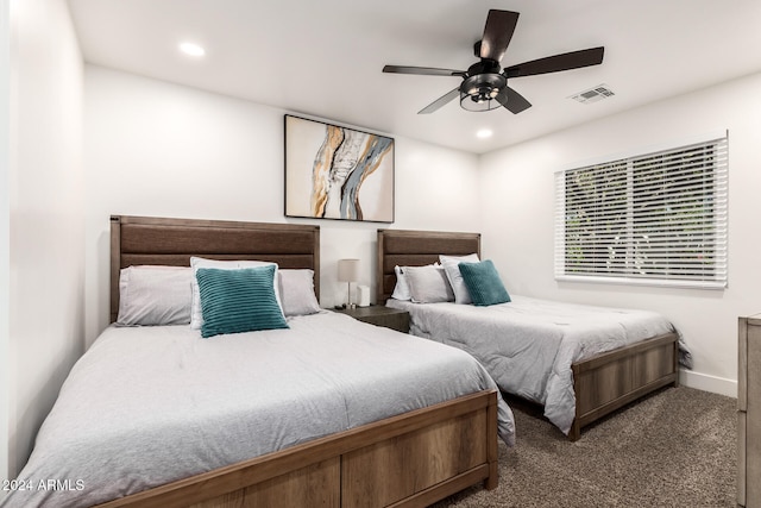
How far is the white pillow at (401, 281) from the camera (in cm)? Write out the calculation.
Endpoints: (404, 266), (401, 300)
Actual span: about 36.3 cm
Span in pixels = sqrt((404 - 401)^2 + (300 - 266)^2) = 34 px
Focal length: about 370 px
Depth = focal length * actual span / span in pixels = 370 * 36.3 / 34 = 395.0 cm
